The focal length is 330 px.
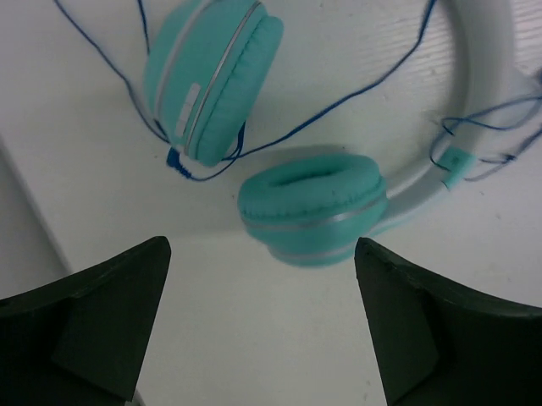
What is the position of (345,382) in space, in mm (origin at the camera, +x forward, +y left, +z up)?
(333, -73, -178)

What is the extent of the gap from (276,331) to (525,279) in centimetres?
21.1

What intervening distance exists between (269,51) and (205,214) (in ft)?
0.46

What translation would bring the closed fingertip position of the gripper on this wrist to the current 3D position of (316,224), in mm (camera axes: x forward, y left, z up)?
(29, -29, 7)

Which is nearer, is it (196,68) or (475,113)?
(196,68)

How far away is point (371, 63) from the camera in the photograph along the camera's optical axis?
204 mm

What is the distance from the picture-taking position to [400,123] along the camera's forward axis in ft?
0.71

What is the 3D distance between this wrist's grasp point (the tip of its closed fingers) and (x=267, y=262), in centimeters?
13.5

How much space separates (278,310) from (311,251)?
0.14 metres

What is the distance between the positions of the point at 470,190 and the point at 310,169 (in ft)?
0.38

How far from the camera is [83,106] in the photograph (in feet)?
0.80

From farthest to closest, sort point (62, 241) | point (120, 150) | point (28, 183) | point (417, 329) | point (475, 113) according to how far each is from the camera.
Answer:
point (62, 241) → point (28, 183) → point (120, 150) → point (475, 113) → point (417, 329)

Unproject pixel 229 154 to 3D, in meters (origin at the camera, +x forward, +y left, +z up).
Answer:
(0.243, 0.032, 0.039)

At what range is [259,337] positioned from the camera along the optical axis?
0.32 meters

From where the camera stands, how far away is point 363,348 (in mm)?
309

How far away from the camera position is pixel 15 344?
0.207 feet

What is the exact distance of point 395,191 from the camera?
0.778 feet

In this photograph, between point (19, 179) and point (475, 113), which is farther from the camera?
point (19, 179)

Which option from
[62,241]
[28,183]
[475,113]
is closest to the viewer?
[475,113]

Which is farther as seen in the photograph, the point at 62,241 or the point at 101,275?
the point at 62,241

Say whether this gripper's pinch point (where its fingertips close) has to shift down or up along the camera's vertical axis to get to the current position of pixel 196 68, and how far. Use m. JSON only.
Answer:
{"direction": "up", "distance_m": 0.084}

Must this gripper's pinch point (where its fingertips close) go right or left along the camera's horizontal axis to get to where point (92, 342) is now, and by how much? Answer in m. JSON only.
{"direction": "left", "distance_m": 0.043}

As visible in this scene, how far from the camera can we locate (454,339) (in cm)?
6.8

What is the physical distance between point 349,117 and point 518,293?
19.7 cm

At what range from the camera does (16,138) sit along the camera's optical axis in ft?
0.86

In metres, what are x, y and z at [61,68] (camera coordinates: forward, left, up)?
(0.233, 0.151, 0.099)

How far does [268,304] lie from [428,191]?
165 millimetres
